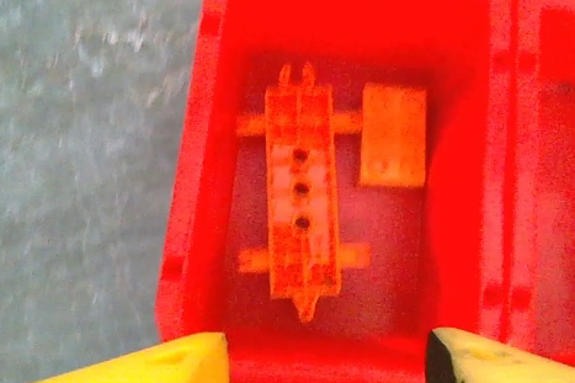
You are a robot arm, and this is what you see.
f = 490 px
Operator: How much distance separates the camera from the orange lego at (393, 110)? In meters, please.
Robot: Maybe 0.240 m.
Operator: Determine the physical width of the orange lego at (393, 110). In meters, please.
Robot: Somewhere near 0.031 m.
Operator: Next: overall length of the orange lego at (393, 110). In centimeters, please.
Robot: I make the orange lego at (393, 110) about 4.9 cm.
